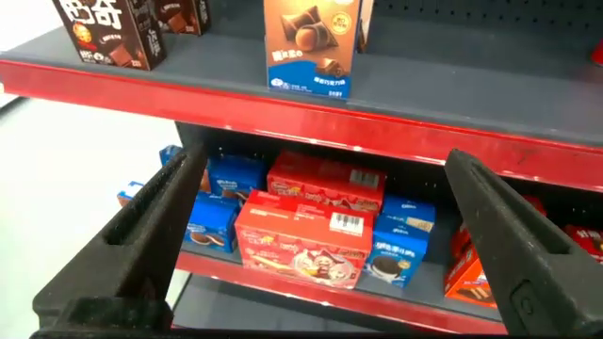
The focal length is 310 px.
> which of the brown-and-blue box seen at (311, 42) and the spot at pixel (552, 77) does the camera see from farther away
the spot at pixel (552, 77)
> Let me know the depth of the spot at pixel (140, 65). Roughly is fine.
around 37 cm
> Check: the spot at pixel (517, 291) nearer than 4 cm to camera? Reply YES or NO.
NO
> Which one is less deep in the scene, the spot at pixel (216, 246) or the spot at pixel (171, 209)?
the spot at pixel (171, 209)
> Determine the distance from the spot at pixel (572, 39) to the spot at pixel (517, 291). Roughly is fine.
around 58 cm
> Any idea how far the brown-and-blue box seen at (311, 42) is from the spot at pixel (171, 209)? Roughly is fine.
around 24 cm
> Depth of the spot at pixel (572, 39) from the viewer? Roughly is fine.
around 47 cm
